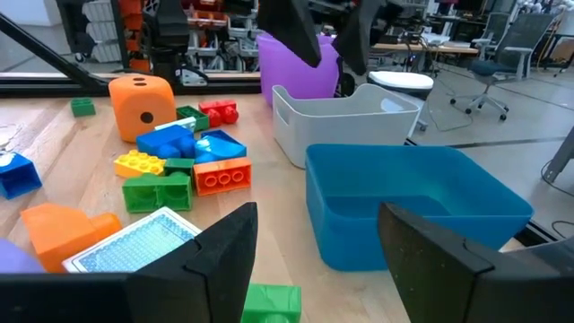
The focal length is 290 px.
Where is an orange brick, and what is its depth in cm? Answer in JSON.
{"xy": [224, 175], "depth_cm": 33.2}
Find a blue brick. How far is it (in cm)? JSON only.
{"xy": [21, 180], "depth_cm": 30.7}
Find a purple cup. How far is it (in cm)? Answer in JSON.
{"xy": [309, 83], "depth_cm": 53.6}
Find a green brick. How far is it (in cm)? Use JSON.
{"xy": [82, 104], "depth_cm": 48.8}
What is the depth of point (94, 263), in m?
0.221
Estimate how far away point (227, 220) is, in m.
0.086
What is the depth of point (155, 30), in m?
0.537
